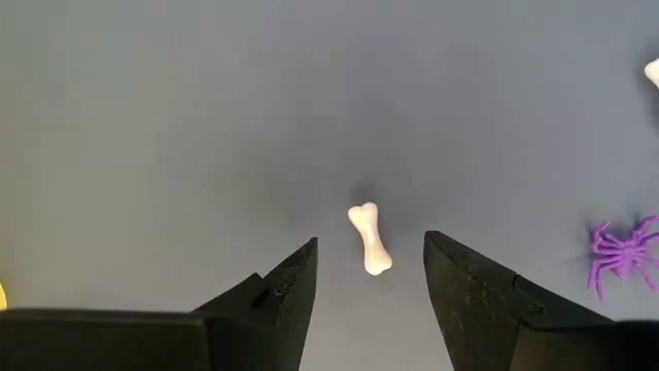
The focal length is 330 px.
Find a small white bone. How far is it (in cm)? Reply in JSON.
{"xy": [362, 214], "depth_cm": 11.0}
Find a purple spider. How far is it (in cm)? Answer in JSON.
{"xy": [625, 254], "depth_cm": 11.9}
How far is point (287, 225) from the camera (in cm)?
11.4
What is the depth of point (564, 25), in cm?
9.5
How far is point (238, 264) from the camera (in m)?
0.118
